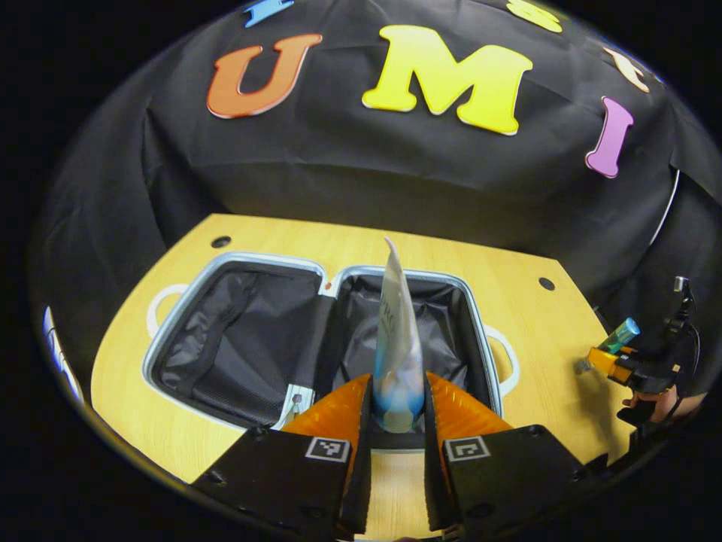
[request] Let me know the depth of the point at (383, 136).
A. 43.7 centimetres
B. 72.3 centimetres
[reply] A
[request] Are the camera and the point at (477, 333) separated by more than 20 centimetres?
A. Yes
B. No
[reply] A
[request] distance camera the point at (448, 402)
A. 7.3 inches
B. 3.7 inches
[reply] B
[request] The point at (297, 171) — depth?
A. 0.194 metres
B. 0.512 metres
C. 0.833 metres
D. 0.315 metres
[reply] B
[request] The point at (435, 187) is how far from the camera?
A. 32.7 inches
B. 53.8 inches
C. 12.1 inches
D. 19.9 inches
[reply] D
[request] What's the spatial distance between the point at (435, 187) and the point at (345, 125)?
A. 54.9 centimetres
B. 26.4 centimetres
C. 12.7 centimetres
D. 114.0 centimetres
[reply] B
